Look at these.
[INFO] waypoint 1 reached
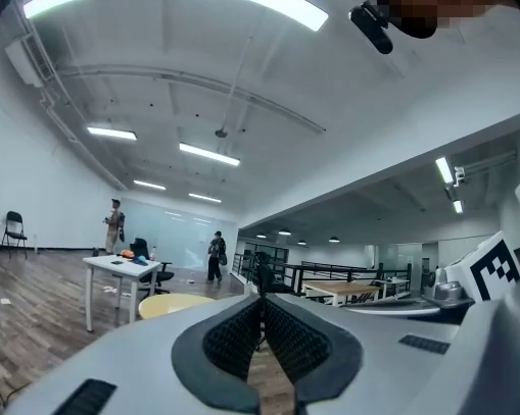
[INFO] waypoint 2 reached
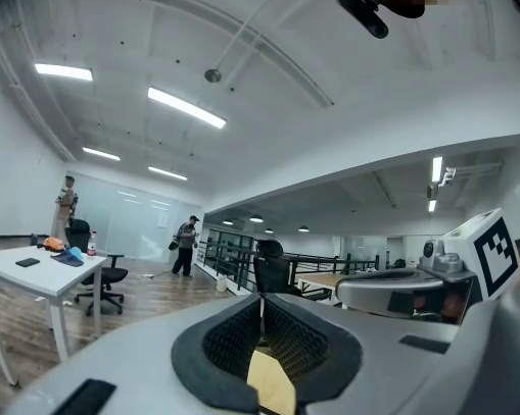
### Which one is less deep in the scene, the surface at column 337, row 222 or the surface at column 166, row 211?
The surface at column 166, row 211.

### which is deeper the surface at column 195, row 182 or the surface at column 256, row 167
The surface at column 195, row 182.

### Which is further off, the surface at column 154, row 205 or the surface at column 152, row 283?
The surface at column 154, row 205.

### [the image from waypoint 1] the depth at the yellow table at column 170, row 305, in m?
Around 0.82 m.

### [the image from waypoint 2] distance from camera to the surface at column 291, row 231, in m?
Around 6.37 m.

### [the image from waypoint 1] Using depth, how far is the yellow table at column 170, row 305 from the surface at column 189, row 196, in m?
Around 6.08 m.

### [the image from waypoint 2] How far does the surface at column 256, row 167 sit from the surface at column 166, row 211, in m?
Around 3.79 m.

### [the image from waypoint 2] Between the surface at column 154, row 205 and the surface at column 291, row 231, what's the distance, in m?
Around 5.41 m.

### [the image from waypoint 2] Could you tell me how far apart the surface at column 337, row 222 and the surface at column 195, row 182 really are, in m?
Around 6.07 m.

